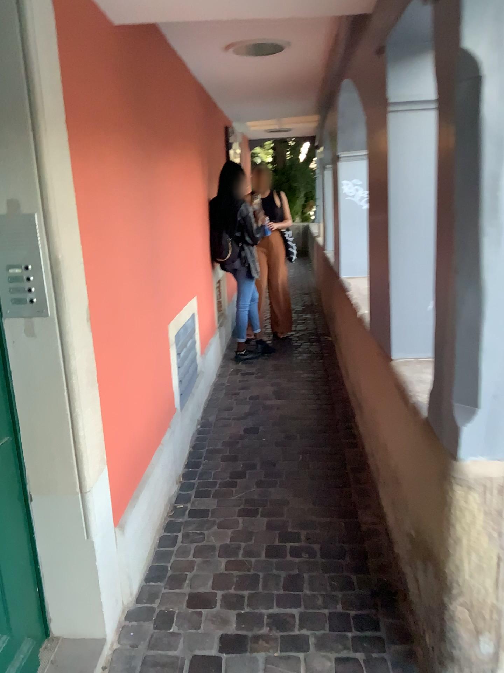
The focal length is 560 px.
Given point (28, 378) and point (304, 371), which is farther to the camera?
point (304, 371)

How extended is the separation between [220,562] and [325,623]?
487 mm

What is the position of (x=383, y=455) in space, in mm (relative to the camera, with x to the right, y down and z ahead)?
(583, 553, 2455)

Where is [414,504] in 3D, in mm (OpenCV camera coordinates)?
(505, 540, 1717)

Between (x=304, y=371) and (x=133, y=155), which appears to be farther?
(x=304, y=371)

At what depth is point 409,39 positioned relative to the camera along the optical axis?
181cm

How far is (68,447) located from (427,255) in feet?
4.55

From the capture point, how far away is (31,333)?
154 centimetres

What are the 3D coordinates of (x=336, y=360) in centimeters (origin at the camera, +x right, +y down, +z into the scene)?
(68, 25, 443)

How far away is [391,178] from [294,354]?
2.75 m

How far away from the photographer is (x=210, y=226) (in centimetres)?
426

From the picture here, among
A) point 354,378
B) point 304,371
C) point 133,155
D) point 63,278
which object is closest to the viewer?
point 63,278

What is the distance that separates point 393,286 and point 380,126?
2.05ft

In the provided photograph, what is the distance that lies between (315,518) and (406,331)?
0.91 meters

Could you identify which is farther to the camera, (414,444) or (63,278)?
(414,444)

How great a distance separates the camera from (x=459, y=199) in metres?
1.25

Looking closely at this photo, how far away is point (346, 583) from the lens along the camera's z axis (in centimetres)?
203

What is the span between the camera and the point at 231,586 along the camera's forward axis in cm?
203

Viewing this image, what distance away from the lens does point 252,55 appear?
3.41 metres

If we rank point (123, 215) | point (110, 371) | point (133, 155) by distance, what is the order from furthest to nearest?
point (133, 155) > point (123, 215) > point (110, 371)

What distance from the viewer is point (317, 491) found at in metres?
2.65

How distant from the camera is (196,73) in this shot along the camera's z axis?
11.9 feet

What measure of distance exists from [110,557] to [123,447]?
0.38 meters
